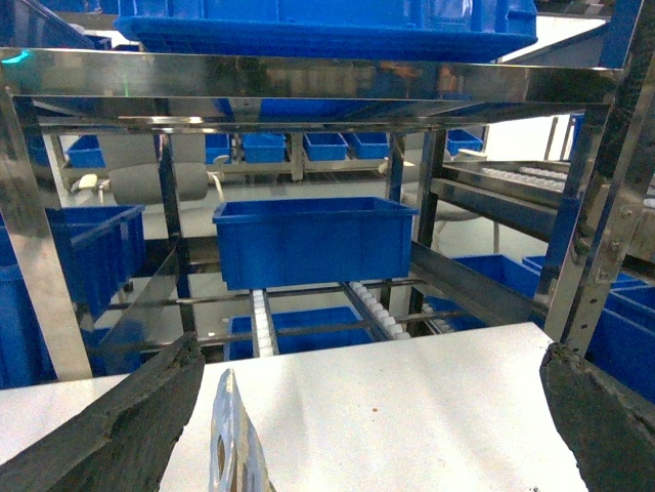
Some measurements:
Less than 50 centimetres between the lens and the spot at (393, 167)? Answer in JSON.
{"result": false}
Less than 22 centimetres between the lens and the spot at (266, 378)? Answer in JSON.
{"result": false}
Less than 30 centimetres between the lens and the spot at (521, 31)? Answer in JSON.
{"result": false}
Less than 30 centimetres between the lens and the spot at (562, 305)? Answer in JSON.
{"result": false}
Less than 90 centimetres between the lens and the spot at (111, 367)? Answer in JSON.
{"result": true}
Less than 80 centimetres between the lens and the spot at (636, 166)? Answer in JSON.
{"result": true}
